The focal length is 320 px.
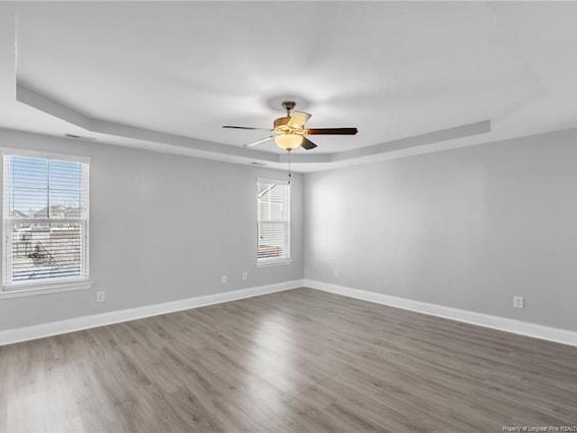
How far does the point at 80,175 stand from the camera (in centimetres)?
408

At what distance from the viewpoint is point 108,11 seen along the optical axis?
5.82 ft

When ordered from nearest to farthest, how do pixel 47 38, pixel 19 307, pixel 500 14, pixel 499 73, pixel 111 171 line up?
pixel 500 14 < pixel 47 38 < pixel 499 73 < pixel 19 307 < pixel 111 171

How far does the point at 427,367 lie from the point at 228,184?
13.1ft

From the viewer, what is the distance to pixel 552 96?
266cm

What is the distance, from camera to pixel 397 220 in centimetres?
521

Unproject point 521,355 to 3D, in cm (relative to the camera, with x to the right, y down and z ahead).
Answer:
(239, 143, 328)

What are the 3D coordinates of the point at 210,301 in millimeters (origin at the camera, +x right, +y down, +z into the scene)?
(-1288, 1408, 5257)

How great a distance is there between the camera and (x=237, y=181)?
5658mm

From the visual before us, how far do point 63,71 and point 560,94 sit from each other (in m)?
4.01

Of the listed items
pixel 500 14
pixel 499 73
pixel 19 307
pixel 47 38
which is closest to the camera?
pixel 500 14

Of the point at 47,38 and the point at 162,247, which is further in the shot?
the point at 162,247

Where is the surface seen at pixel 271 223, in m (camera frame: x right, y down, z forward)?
(-0.33, 0.13, 6.30)

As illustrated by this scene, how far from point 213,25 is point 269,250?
472cm

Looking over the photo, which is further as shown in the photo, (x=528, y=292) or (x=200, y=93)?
(x=528, y=292)

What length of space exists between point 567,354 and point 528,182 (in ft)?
6.36

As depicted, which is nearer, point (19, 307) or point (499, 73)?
point (499, 73)

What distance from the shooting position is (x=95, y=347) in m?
3.46

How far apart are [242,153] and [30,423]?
3925 mm

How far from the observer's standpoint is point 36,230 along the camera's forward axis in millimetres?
3737

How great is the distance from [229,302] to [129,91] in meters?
3.61

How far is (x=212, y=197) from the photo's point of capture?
534 cm

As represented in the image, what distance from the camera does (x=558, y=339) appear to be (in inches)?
143
